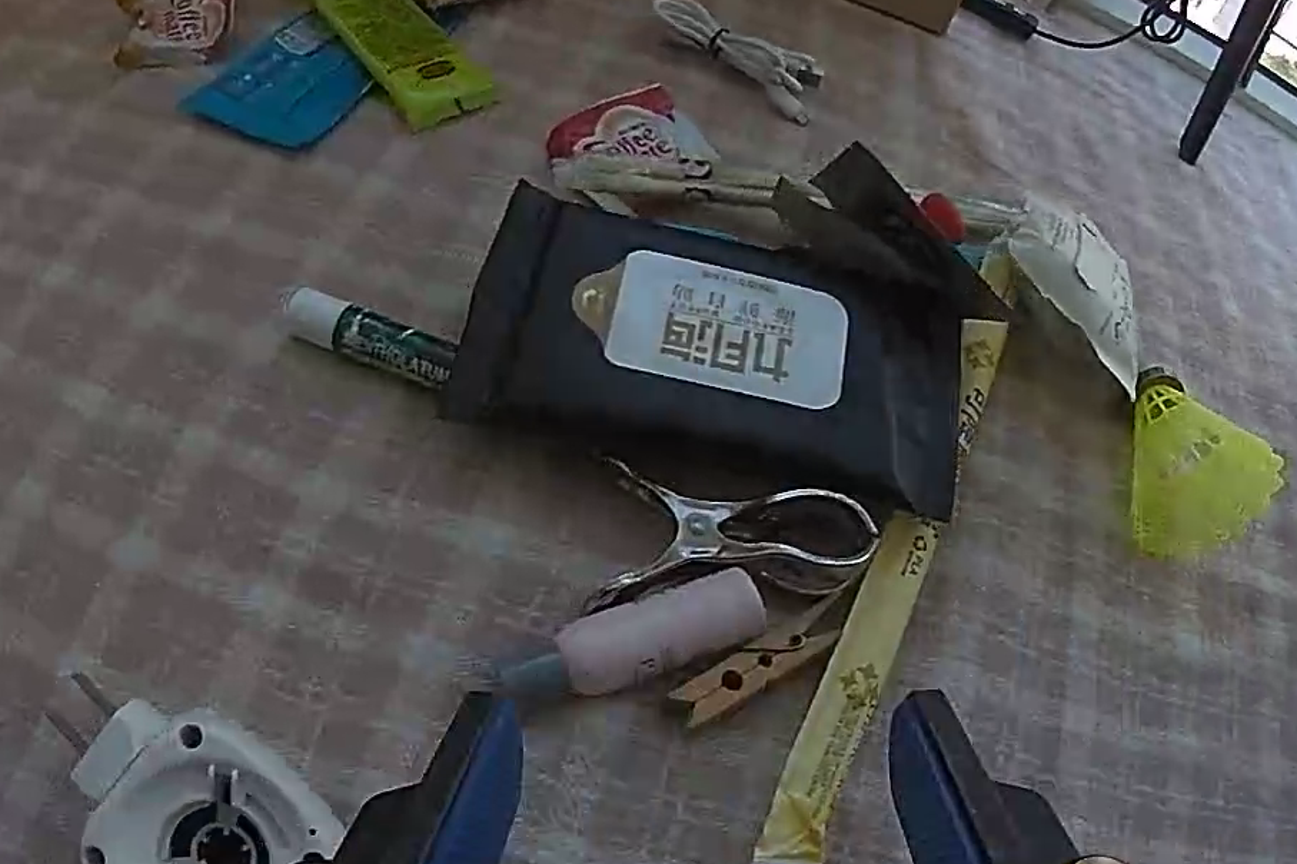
**A vertical partition drawn in the image halfway between the white plug adapter and the wooden clothespin splits the picture in two. Which part holds the wooden clothespin: left or right?**
right

**Would lifting the white plug adapter straight up in the picture leave it on the right side of the image?**
no

**Suppose a robot must pull the green tube, not push it, so it lines up with the image centre. Which side of the green tube should the gripper hold, right or left?**
right

**Turning the camera which way, left or right, would fail to move the green tube toward the centre of the frame?**
right

**If this photo were rotated a quarter turn anticlockwise, which part would the long yellow sachet located at column 864, row 654 end up in, bottom or top?**
top

**With only the camera's flash as light, would the long yellow sachet located at column 864, row 654 receive less flash light than the white plug adapter?**
yes

